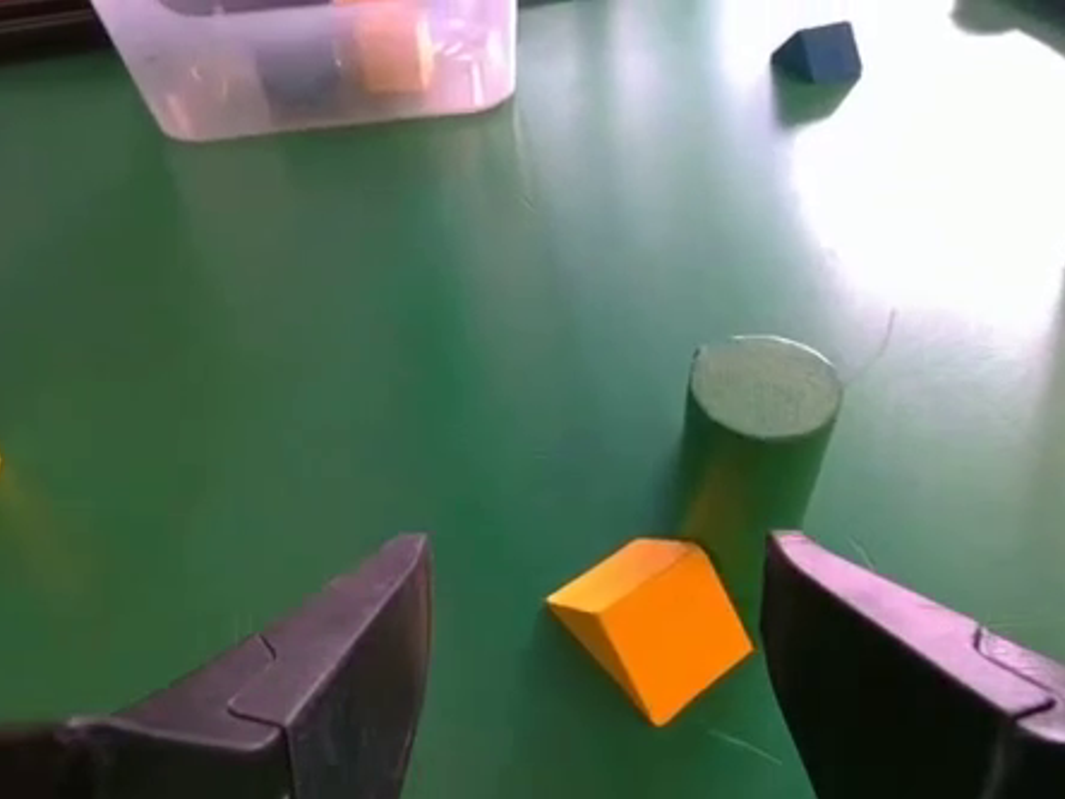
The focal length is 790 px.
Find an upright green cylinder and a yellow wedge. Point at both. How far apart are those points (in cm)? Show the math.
Upright green cylinder: pixel (761, 430), depth: about 14.9 cm
Yellow wedge: pixel (651, 627), depth: about 17.1 cm
Offset in the image plane: about 4.6 cm
Depth offset = 17.1 - 14.9 = 2.2 cm
Total distance = sqrt(offset in the image plane^2 + depth offset^2) = sqrt(4.6^2 + 2.2^2) = 5.1 cm
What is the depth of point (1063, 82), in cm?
37.7
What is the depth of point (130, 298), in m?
0.29
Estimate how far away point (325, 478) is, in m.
0.23
